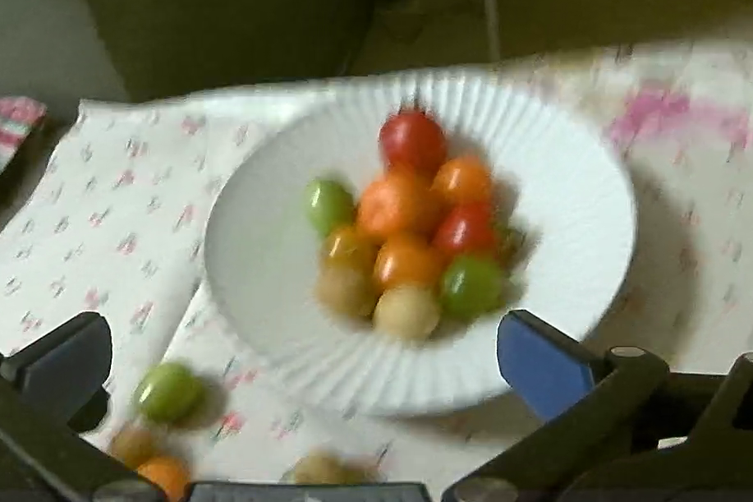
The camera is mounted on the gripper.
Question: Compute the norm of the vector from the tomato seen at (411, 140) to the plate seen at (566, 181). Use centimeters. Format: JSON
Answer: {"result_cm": 8}

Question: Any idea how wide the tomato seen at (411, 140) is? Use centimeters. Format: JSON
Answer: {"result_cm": 4}

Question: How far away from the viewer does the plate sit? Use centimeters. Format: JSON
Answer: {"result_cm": 29}

